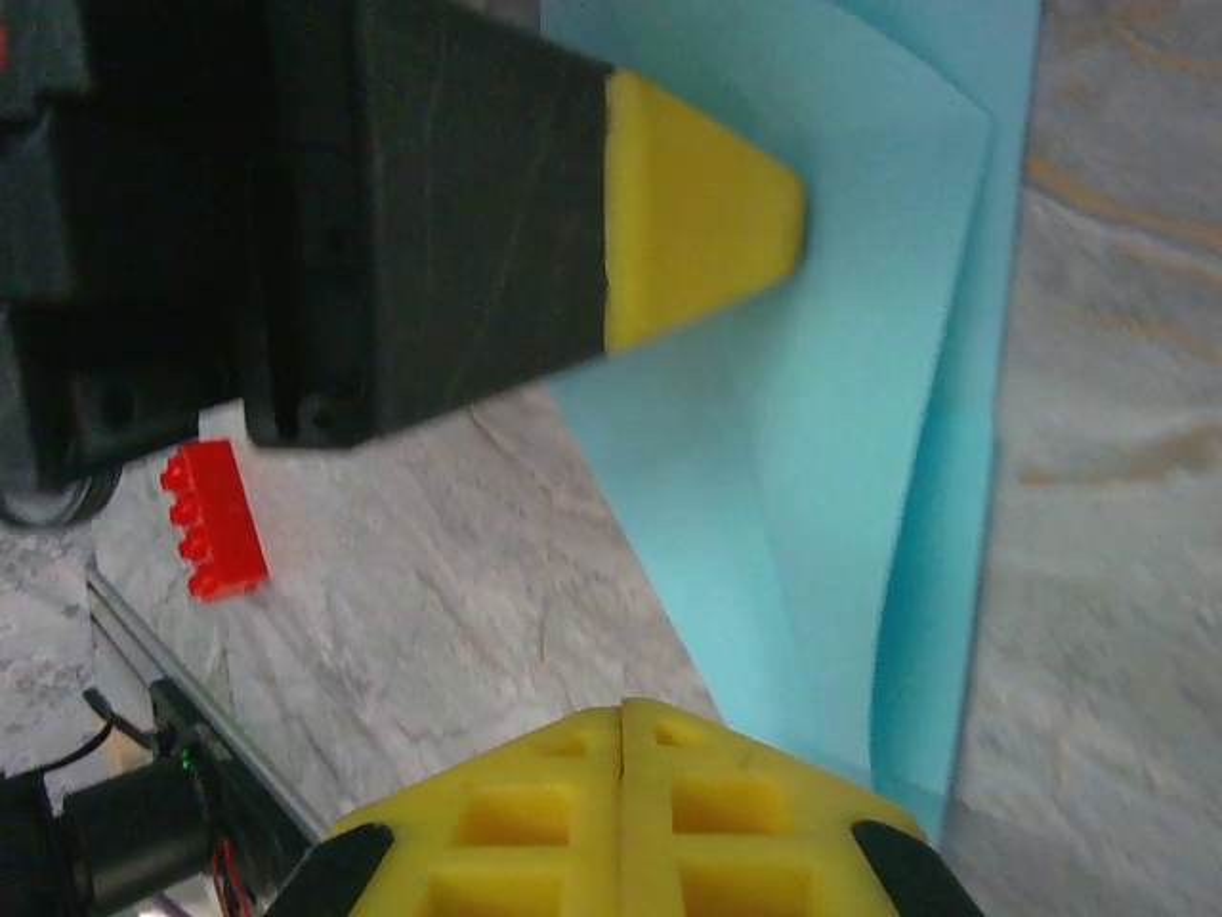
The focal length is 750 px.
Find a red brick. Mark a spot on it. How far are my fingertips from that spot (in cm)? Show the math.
Where the fingertips would meet: pixel (622, 741), depth ≈ 9.3 cm
Red brick: pixel (214, 520), depth ≈ 30.8 cm
Ahead = object depth - fingertip depth = 30.8 - 9.3 = 21.5 cm
Right of the fingertips ≈ -16.7 cm
Down from the fingertips ≈ -1.0 cm
Distance = sqrt(ahead^2 + right^2 + down^2) = sqrt(21.5^2 + (-16.7)^2 + (-1.0)^2) = 27.2 cm
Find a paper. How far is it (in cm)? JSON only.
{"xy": [860, 440], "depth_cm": 11.9}
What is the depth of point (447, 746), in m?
0.226
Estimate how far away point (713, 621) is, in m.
0.146
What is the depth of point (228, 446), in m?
0.321
